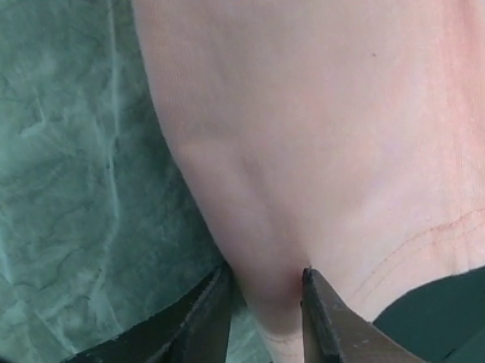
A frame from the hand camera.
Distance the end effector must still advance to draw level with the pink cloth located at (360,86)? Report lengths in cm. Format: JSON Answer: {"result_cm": 4.6}
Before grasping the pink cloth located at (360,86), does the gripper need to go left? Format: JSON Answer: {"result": false}
